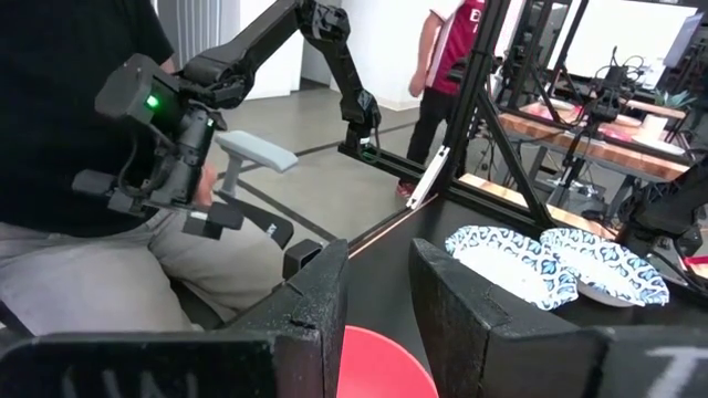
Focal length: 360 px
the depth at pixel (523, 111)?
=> 1925 mm.
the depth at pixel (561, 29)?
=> 2647 mm.
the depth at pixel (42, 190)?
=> 569 mm.
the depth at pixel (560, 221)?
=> 735 mm.
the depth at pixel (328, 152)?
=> 3746 mm.
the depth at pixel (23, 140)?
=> 509 mm.
